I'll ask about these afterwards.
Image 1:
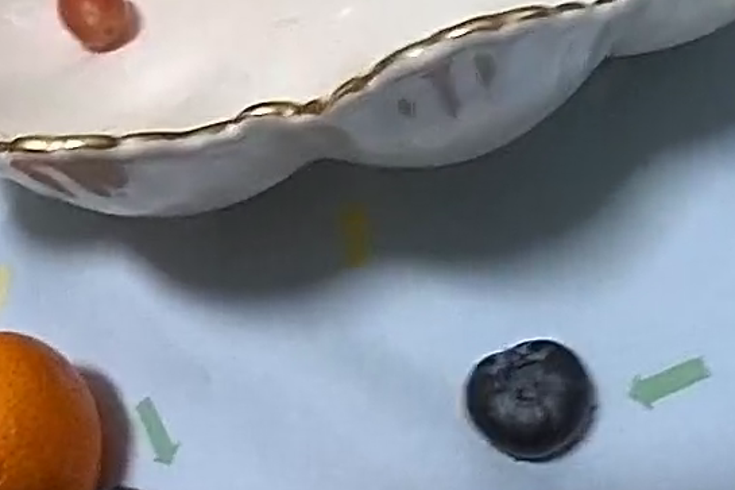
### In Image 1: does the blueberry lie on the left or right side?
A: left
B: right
B

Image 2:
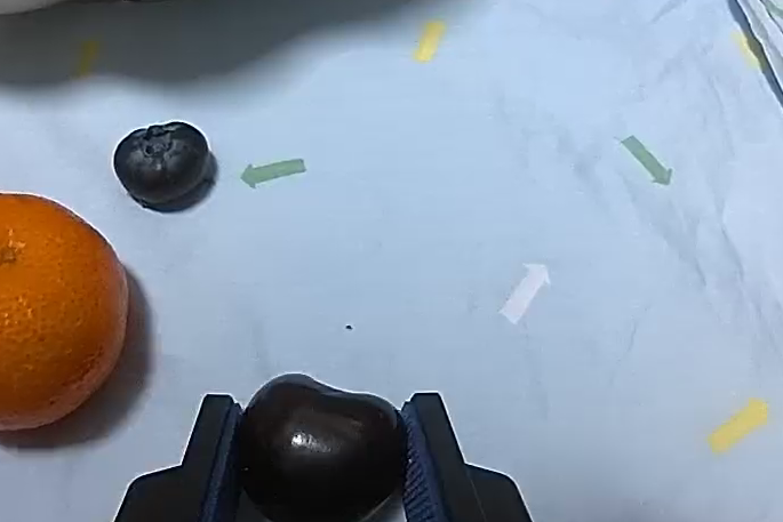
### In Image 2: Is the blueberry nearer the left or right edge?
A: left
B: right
A

